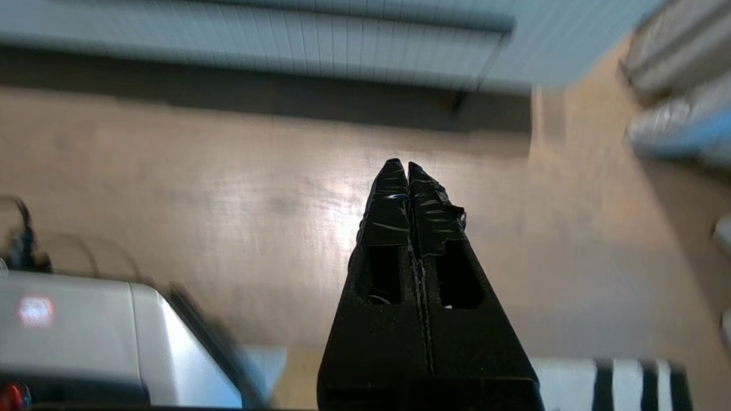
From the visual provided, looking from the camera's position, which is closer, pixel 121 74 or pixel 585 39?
pixel 585 39

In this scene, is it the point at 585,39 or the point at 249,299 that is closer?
the point at 585,39

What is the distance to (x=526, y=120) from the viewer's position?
788 millimetres

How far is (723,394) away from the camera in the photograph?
2.231 ft

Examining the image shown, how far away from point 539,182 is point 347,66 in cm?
41.2

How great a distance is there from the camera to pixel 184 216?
73.2cm

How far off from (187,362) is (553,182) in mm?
666

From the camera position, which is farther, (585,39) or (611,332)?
(611,332)

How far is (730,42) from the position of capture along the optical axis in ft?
2.04

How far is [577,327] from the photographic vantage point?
27.23 inches

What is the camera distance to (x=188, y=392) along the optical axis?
0.44 metres

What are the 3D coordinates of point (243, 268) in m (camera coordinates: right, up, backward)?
(-0.212, -0.110, -0.711)

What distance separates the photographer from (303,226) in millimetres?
733

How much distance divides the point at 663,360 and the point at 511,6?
63.8 cm

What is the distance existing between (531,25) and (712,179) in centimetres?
60.7

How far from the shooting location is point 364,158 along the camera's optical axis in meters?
0.76

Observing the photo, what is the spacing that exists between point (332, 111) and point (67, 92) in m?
0.51

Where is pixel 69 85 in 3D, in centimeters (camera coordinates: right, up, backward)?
(-57.6, 23.3, -78.5)

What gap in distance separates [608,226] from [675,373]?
26.7cm

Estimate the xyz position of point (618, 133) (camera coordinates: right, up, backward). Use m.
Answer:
(0.500, 0.143, -0.797)

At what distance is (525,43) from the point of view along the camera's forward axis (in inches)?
20.55
